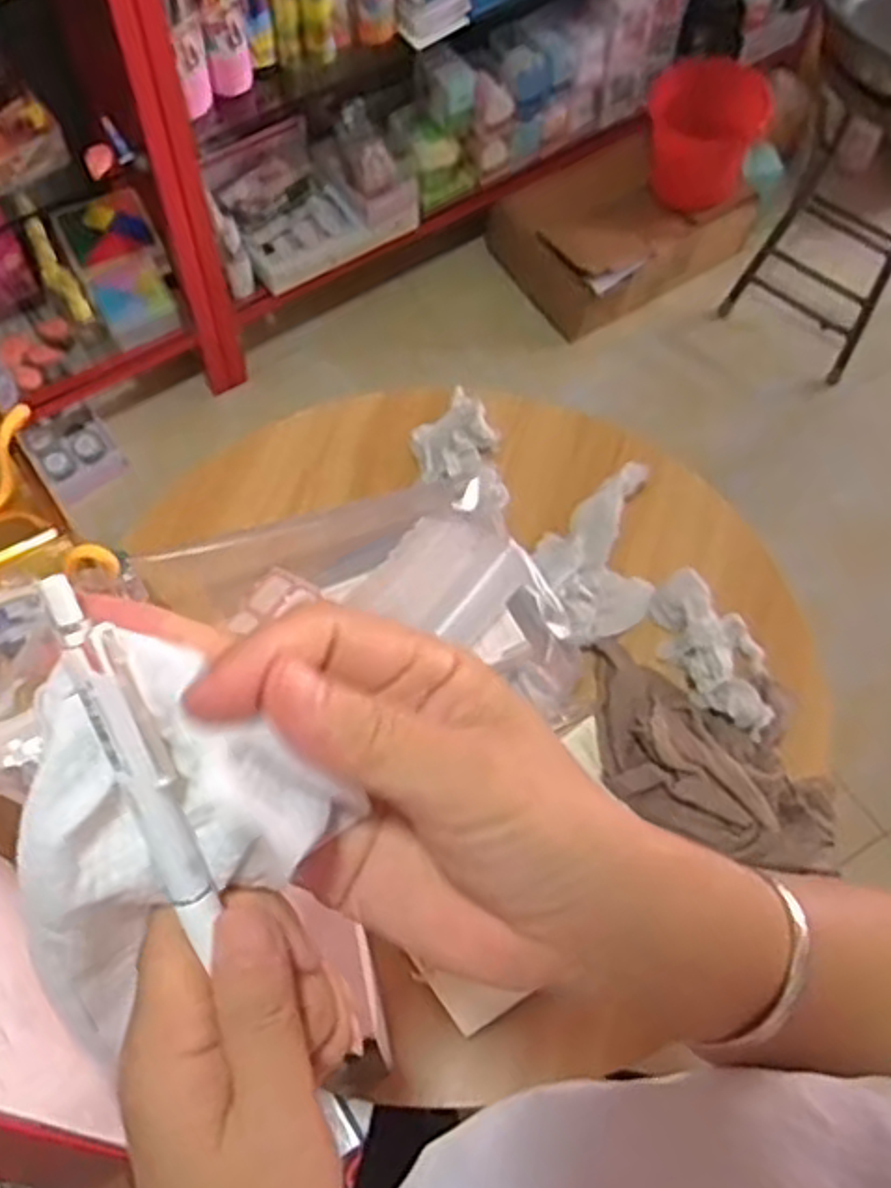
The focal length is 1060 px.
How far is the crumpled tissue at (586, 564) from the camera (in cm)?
83.6
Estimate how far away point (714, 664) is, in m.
0.778
